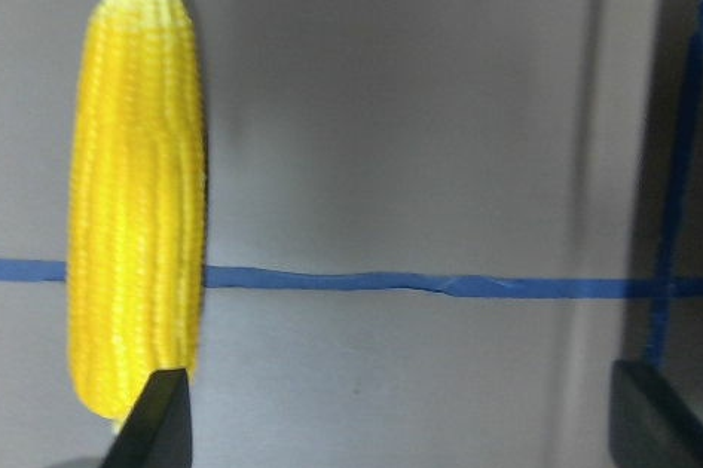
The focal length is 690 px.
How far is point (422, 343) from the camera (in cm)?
32.4
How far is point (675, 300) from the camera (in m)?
0.339
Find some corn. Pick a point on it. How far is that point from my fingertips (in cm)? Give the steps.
Where the fingertips would meet: at (394, 380), depth ≈ 16.0 cm
Corn: at (137, 176), depth ≈ 24.2 cm
Ahead = object depth - fingertip depth = 24.2 - 16.0 = 8.2 cm
Right of the fingertips ≈ -8.4 cm
Down from the fingertips ≈ -4.3 cm
Total distance = √(ahead² + right² + down²) = √(8.2² + (-8.4)² + (-4.3)²) = 12.5 cm
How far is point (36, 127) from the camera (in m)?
0.281
